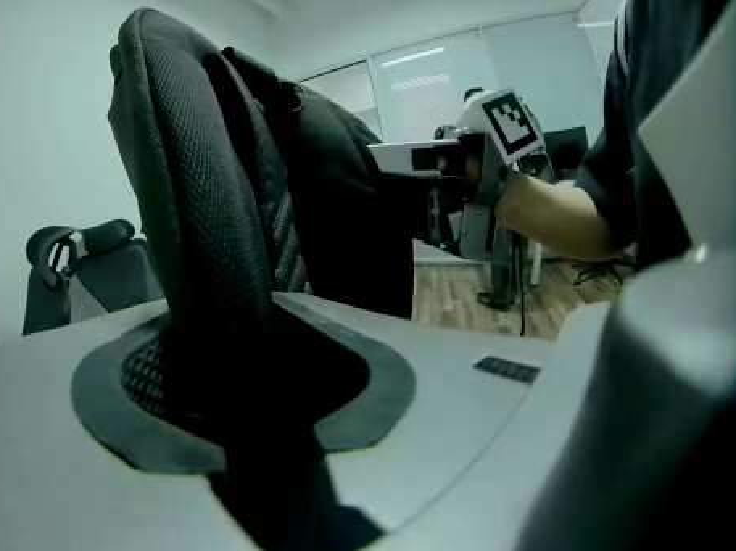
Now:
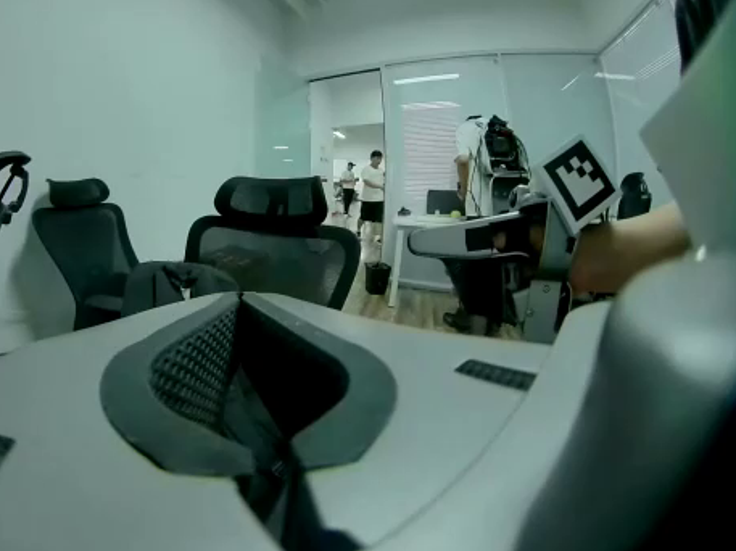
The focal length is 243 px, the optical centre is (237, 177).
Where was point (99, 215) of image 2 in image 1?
[128, 251]
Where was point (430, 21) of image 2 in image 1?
[408, 5]
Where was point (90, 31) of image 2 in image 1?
[87, 79]
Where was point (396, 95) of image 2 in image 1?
[385, 80]
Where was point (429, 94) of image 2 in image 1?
[417, 77]
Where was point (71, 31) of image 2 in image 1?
[69, 83]
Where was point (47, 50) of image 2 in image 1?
[50, 106]
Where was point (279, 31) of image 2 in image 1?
[262, 37]
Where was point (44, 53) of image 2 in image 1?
[48, 110]
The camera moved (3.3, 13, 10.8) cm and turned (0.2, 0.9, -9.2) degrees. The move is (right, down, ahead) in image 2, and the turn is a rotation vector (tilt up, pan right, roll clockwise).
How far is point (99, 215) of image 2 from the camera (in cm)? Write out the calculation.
In image 1: (128, 251)
Lens distortion: too large to triangulate
Depth ≈ 126.1 cm
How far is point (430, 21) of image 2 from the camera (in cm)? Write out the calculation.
In image 1: (408, 5)
Lens distortion: too large to triangulate
Depth ≈ 211.4 cm
